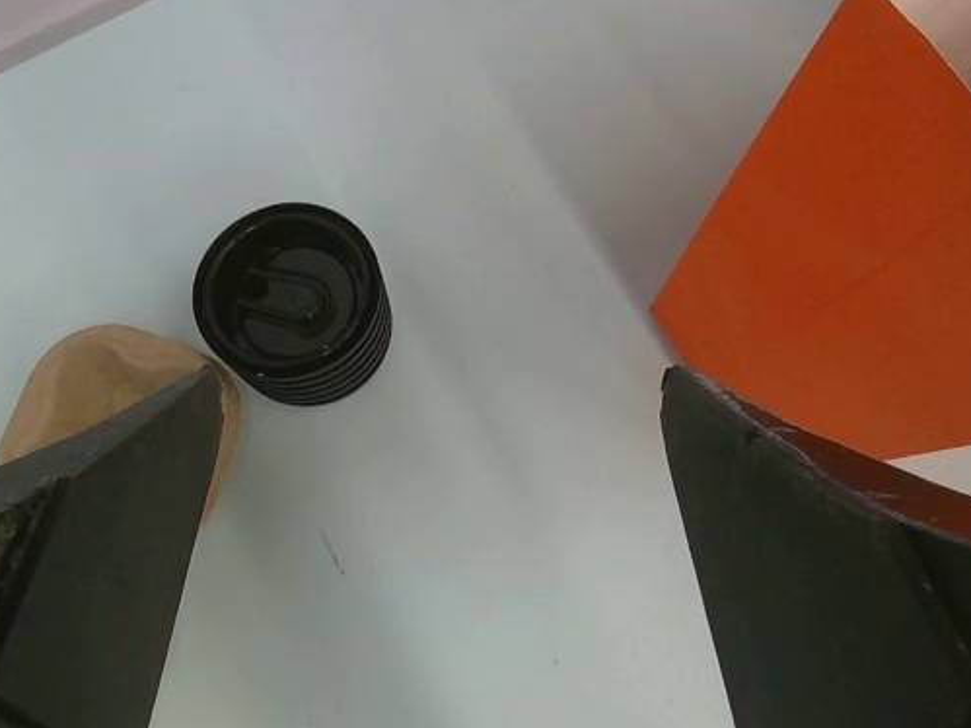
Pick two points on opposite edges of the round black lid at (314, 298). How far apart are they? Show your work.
Real size ≈ 8.7 cm
Edge pixels: (203, 336), (381, 277)
Apparent size = sqrt((381 - 203)^2 + (336 - 277)^2) = 188 px
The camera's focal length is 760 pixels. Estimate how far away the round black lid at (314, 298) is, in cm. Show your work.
Depth = focal length * real size / apparent size = 760 * 8.7 / 188 = 35.2 cm
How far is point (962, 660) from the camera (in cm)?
6.4
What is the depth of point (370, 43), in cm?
48.9
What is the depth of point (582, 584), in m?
0.38
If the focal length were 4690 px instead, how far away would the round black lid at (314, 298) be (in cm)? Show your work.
Depth = focal length * real size / apparent size = 4690 * 8.7 / 188 = 217.0 cm
